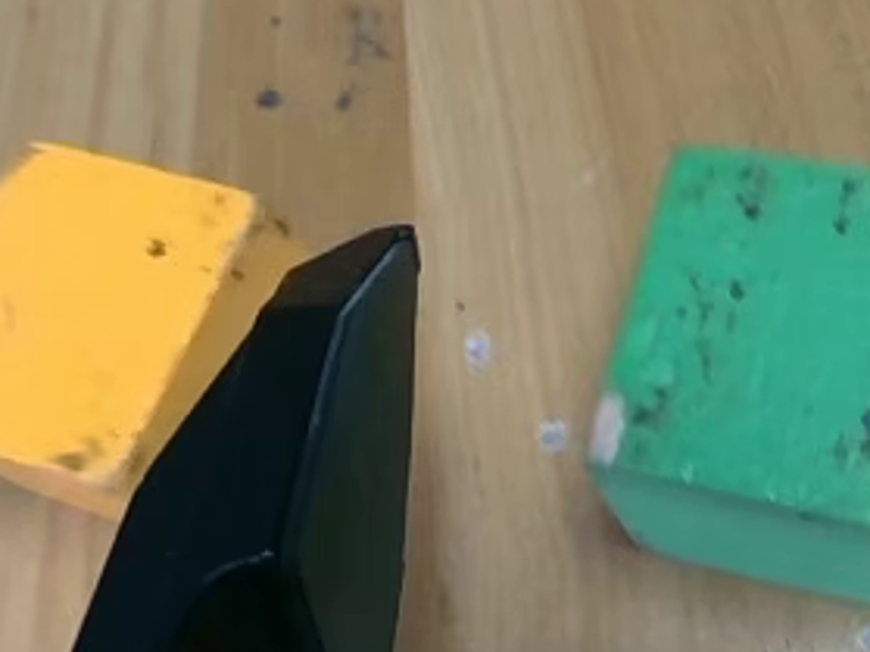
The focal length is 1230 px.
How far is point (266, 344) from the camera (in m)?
0.096
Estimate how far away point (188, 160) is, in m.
0.207
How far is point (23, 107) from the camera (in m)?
0.220
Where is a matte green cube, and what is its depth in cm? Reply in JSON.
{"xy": [806, 369], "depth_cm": 12.8}
